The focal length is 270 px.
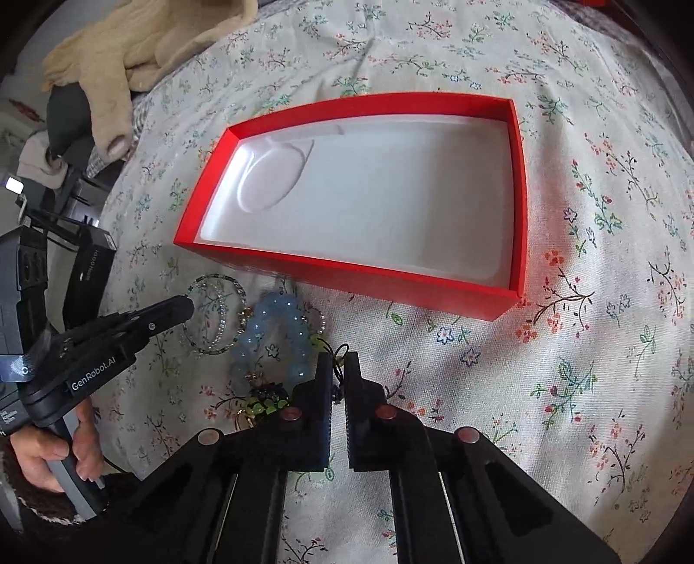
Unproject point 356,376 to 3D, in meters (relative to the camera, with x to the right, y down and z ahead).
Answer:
(0.007, 0.032, 0.100)

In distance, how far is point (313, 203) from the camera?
13.0 centimetres

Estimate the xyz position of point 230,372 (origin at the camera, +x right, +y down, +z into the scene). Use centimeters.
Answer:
(-7.8, 5.6, 17.4)

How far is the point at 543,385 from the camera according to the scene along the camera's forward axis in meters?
0.101

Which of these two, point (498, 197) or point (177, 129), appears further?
point (177, 129)

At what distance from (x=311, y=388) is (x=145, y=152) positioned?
1.727 feet

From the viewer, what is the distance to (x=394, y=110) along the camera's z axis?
0.110 meters

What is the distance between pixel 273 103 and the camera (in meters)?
0.215

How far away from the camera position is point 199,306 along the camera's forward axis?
0.198 m

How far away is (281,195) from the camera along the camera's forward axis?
0.470 ft

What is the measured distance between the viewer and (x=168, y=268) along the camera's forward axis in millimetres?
222

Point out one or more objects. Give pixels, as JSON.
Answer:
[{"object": "thin black cord", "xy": [340, 369]}]

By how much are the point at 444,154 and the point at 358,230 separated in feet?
0.178

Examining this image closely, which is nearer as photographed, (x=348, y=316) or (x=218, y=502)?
(x=218, y=502)

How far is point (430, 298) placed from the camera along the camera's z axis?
3.99 inches

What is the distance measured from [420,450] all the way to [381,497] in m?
0.081

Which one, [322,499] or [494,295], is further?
[322,499]

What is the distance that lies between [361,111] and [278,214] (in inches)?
2.88
